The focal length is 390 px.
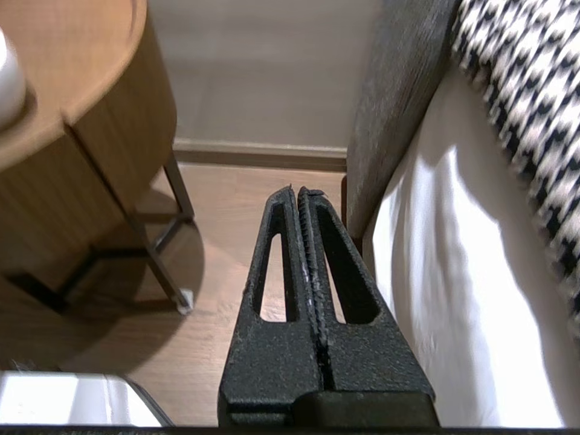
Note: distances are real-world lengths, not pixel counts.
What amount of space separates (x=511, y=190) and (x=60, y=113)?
1.273 ft

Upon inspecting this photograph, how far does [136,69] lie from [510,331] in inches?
16.11

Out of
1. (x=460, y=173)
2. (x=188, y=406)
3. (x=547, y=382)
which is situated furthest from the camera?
(x=188, y=406)

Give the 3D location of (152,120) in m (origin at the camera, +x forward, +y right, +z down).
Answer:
(0.433, -0.159, -0.111)

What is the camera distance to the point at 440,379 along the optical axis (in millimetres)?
355

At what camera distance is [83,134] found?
1.118 feet

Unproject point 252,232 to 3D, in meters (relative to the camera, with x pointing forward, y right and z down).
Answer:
(0.955, -0.096, 0.036)

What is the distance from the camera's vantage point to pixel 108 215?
1.370 feet

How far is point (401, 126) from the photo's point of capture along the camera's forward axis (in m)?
0.50

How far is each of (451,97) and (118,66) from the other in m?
0.34

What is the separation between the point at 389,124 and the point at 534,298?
288 millimetres

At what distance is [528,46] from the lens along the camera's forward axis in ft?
0.96

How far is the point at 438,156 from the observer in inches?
16.72

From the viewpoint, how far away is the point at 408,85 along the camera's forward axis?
447 mm

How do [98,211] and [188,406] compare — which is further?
[188,406]

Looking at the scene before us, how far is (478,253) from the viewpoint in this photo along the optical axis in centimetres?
33.2

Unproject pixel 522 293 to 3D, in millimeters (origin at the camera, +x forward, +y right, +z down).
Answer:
(291, 164, 54)

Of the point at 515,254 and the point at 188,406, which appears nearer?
the point at 515,254

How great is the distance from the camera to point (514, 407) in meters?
0.27

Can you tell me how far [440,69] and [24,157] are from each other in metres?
0.41

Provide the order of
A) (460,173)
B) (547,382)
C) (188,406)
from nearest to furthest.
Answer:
1. (547,382)
2. (460,173)
3. (188,406)

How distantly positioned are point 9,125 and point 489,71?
0.41 meters

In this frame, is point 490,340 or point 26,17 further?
point 26,17
